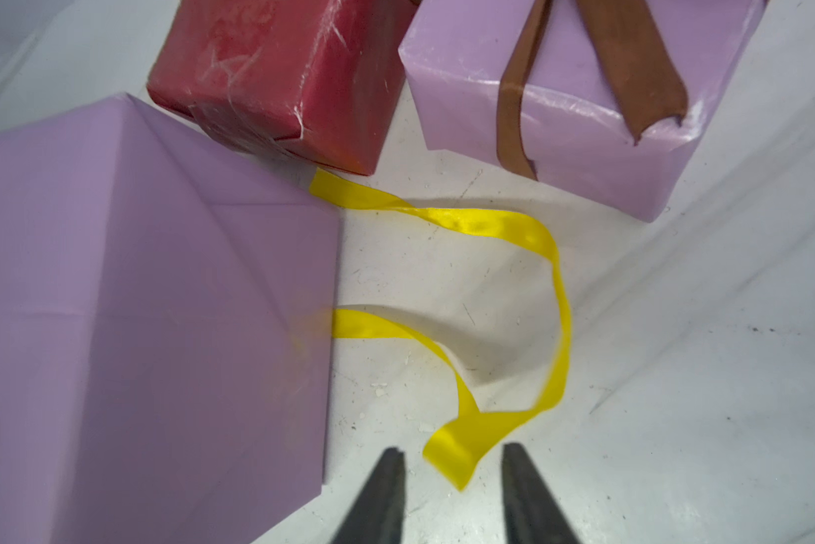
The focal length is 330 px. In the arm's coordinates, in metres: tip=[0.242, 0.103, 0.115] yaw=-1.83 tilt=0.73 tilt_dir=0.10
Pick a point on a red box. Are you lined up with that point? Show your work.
Red box: at (278, 64)
Going straight down, the gripper lands at: (505, 406)
Gap right in the image ≈ -0.105 m
Gap up in the image ≈ 0.168 m
Image right, in the arm's axes = (cos(yaw), sin(yaw)) = (cos(-1.83), sin(-1.83)) = (-0.256, -0.967)
Image up, in the arm's axes = (-sin(yaw), cos(yaw)) = (0.967, -0.256)
Move = gap right × image right + gap up × image up = -0.105 × (-0.256, -0.967) + 0.168 × (0.967, -0.256) = (0.189, 0.059) m
New position = tip + move = (0.242, 0.103) + (0.189, 0.059) = (0.431, 0.162) m
Distance to move = √(0.189² + 0.059²) = 0.198 m
Lined up (within 0.02 m)? 0.198 ≥ 0.02, so no
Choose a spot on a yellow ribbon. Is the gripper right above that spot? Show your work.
Yellow ribbon: at (520, 228)
Going straight down, the gripper lands at: (505, 406)
Gap right in the image ≈ 0.013 m
Gap up in the image ≈ 0.096 m
Image right, in the arm's axes = (cos(yaw), sin(yaw)) = (cos(-1.83), sin(-1.83)) = (-0.256, -0.967)
Image up, in the arm's axes = (-sin(yaw), cos(yaw)) = (0.967, -0.256)
Move = gap right × image right + gap up × image up = 0.013 × (-0.256, -0.967) + 0.096 × (0.967, -0.256) = (0.090, -0.037) m
New position = tip + move = (0.242, 0.103) + (0.090, -0.037) = (0.332, 0.066) m
Distance to move = √(0.090² + (-0.037)²) = 0.097 m
Lined up (within 0.02 m)? 0.097 ≥ 0.02, so no
